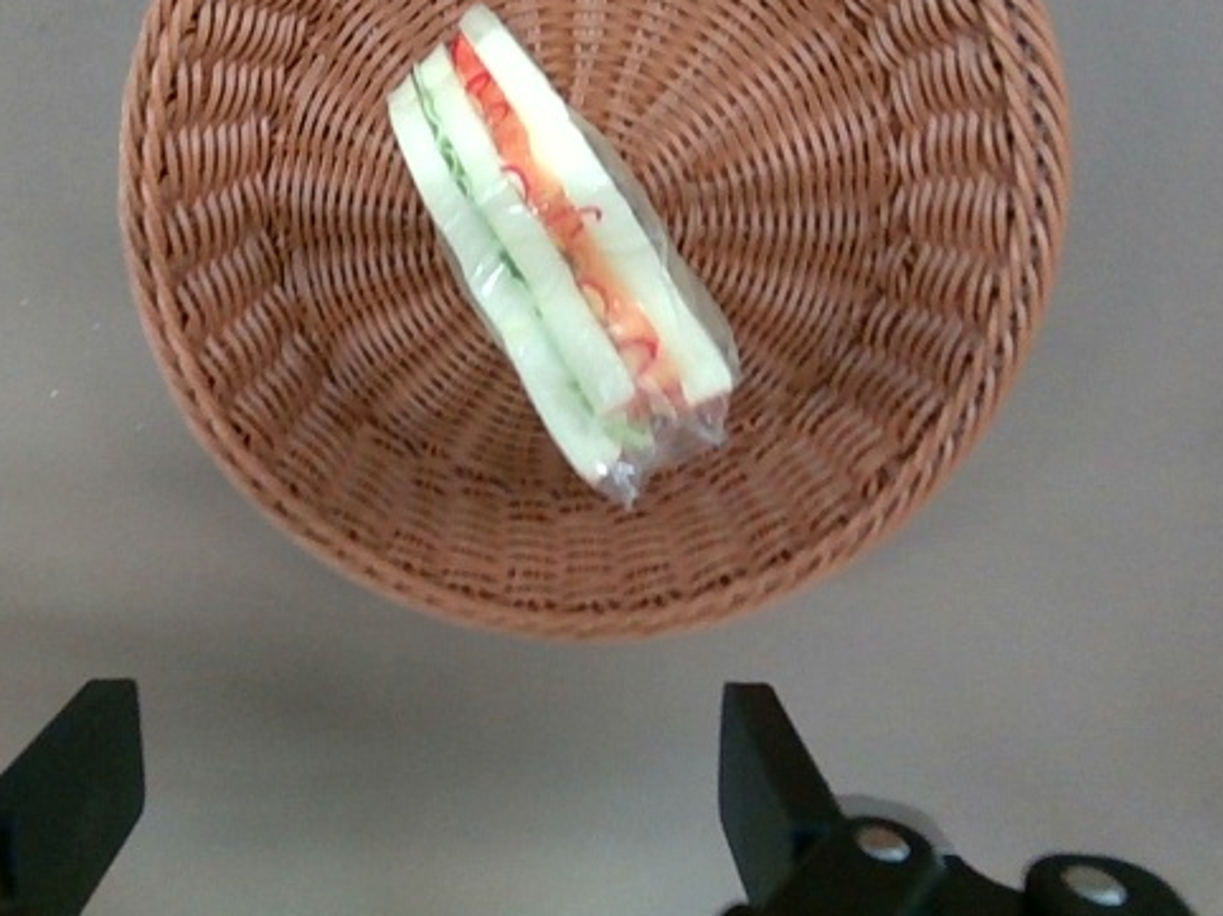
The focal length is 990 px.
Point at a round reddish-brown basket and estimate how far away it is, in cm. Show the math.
Position in the image: (201, 394)
Edge pixels: (120, 197), (1066, 197)
Span in the image = 1066 - 120 = 946 px
Real span ~ 28.9 cm
Depth = focal length * real span / span in the image = 990 * 28.9 / 946 = 30.2 cm
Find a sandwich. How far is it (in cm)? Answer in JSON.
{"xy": [559, 255], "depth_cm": 26.3}
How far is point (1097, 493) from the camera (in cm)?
38.5
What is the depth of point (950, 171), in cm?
31.4
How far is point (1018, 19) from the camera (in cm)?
27.5
